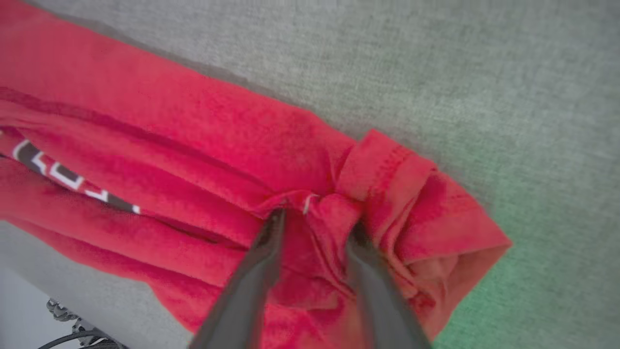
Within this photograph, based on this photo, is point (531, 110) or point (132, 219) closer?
point (531, 110)

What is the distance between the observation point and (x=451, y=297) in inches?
3.68

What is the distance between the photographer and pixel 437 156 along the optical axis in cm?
8.6

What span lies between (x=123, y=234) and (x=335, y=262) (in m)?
0.10

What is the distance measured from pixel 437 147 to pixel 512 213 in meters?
0.04

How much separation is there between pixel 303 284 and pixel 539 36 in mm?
124

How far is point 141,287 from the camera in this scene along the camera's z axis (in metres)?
0.14

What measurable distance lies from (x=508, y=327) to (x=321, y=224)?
8.5 centimetres

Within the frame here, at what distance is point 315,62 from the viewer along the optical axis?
0.09m

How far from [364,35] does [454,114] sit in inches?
1.65

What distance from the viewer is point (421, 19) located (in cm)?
8.0

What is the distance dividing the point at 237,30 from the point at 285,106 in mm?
36

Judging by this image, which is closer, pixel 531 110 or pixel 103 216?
pixel 531 110

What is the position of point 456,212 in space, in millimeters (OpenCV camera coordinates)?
(50, 7, 82)

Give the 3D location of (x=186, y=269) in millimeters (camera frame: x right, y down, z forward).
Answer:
(-57, 36, 110)

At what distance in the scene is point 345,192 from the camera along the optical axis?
0.307 feet

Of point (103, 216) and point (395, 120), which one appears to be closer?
point (395, 120)

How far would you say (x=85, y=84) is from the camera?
0.12 meters

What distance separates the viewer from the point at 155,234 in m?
0.11

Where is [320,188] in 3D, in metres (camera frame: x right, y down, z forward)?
(0.004, -0.002, 0.100)

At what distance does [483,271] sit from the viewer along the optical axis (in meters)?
0.09
